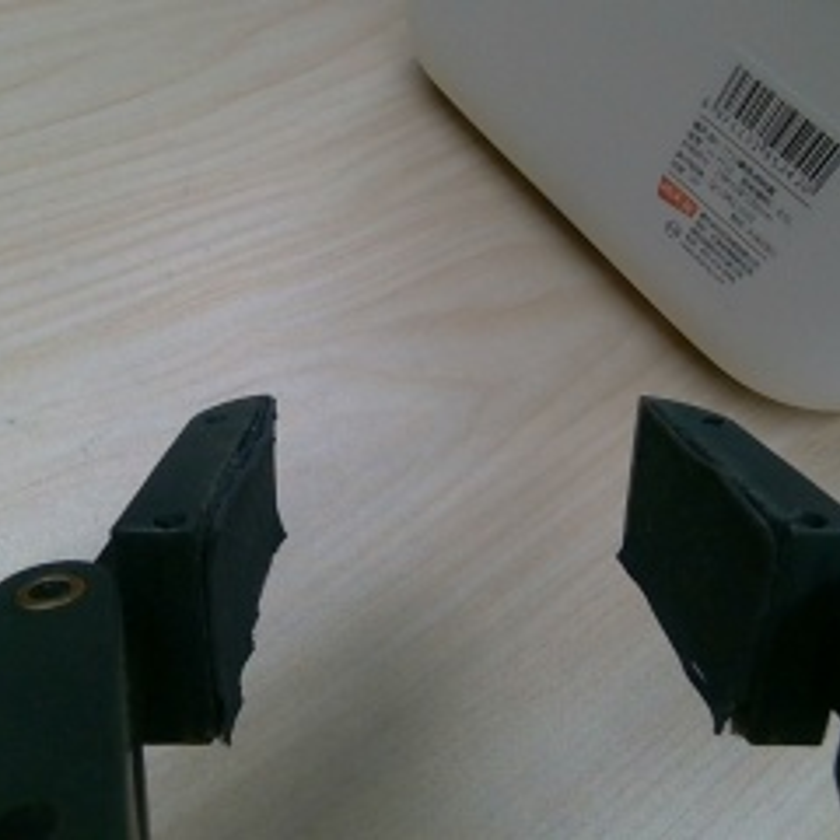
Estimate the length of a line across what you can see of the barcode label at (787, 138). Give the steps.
True size ≈ 2.3 cm
Edge pixels: (725, 86), (830, 174)
Size in the image = √((830 − 725)² + (174 − 86)²) = 137 px
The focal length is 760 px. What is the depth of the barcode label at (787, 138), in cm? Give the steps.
Depth = focal length × true size ÷ size in the image = 760 × 2.3 ÷ 137 = 12.8 cm
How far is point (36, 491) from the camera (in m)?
0.140
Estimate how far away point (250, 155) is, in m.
0.193
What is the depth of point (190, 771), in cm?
11.9
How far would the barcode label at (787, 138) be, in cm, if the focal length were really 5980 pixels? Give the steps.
Depth = focal length × true size ÷ size in the image = 5980 × 2.3 ÷ 137 = 100.4 cm
